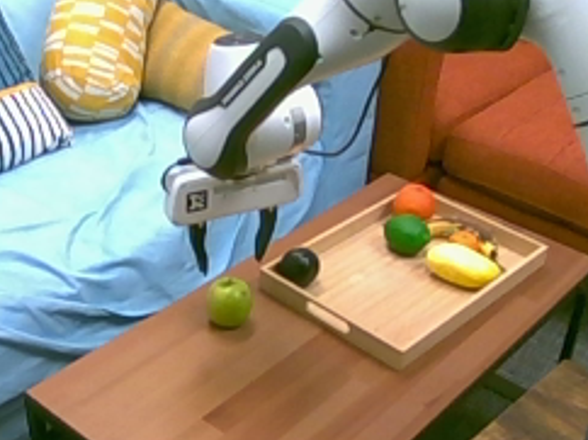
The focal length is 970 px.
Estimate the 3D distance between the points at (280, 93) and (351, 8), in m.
0.12
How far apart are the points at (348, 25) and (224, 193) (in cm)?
39.5
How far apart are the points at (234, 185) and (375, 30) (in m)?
0.40
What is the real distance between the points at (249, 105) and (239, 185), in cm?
26.8
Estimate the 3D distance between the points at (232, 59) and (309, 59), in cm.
21.6
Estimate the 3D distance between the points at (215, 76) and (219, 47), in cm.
3.7
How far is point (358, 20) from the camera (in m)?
0.97
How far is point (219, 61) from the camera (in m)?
1.20
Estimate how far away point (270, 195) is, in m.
1.36
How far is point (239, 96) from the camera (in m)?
1.07
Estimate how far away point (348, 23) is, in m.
0.97
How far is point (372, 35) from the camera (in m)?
0.97
